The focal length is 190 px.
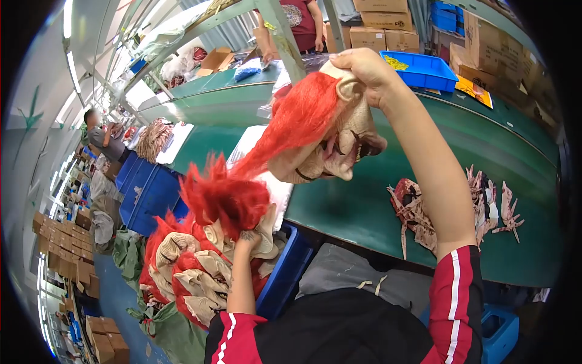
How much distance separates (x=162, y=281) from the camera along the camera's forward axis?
0.59 metres

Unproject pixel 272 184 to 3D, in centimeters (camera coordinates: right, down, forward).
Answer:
(-4.5, -0.6, 64.4)

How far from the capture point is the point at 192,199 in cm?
46.0

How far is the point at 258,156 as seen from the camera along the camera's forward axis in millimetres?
311

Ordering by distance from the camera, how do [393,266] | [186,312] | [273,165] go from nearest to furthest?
[273,165], [186,312], [393,266]

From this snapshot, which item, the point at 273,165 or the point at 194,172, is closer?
the point at 273,165

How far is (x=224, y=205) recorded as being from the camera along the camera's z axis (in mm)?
521

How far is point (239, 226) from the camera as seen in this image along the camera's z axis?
560mm

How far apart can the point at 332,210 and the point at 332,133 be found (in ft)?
1.04

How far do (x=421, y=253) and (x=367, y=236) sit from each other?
0.18 metres

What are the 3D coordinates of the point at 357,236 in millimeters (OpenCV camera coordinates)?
(206, 145, 496)

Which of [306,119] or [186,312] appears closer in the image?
[306,119]

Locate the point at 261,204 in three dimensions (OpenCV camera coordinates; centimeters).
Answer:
(-6.9, 5.0, 52.5)

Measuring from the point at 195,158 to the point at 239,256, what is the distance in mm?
663

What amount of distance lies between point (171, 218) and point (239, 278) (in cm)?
45.4

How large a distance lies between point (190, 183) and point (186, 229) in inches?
12.22

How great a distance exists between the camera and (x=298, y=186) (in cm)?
64.8

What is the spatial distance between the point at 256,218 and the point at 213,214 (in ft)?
0.42

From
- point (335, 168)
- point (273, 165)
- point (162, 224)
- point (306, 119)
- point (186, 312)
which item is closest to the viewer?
point (306, 119)

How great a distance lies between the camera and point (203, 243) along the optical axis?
0.63 m

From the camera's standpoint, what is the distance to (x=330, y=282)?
50.0 centimetres

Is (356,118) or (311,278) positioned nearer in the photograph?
(356,118)

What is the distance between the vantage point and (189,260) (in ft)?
1.70
